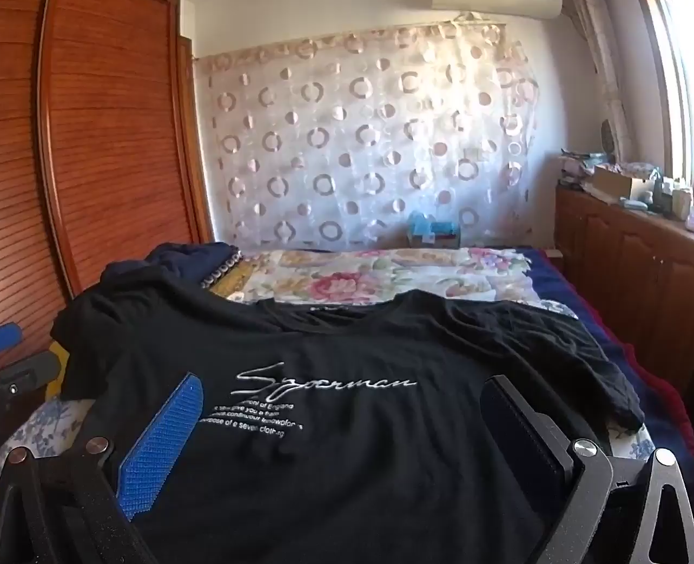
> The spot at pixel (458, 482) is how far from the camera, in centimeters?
About 20.8cm.
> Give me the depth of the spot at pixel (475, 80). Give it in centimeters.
About 170.0cm.
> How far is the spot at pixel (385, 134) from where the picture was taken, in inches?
The camera is 76.7in from the spot at pixel (385, 134).
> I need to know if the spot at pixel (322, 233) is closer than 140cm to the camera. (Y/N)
N.
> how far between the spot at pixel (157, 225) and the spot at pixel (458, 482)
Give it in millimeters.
It comes to 1279mm.
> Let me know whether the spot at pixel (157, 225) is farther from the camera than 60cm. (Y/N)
Y.
